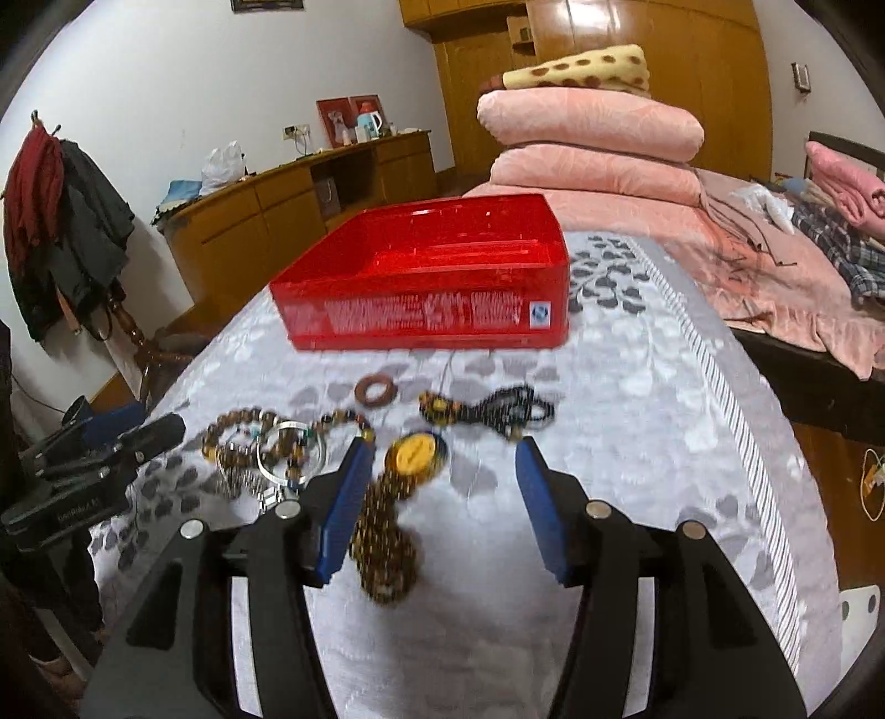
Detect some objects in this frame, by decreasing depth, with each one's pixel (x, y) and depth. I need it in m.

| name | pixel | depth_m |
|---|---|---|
| wooden desk | [225, 246] | 1.286 |
| white plastic bag | [224, 167] | 1.210 |
| pink folded blanket | [542, 165] | 0.798 |
| pink folded blanket | [626, 123] | 0.612 |
| red plastic box | [484, 272] | 0.216 |
| brown beaded bracelet | [319, 428] | 0.211 |
| brown beaded bracelet | [231, 454] | 0.197 |
| black beaded bracelet | [508, 411] | 0.196 |
| brown beaded necklace | [384, 555] | 0.139 |

